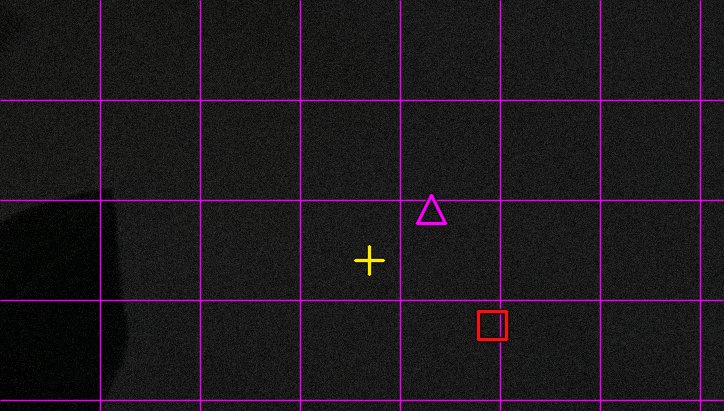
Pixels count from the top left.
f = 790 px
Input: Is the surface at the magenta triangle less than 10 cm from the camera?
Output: No
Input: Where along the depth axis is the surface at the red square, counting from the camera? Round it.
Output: 18 cm.
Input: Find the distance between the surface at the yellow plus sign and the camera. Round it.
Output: I'd estimate 20 cm.
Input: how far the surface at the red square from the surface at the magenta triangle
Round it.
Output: ~4 cm
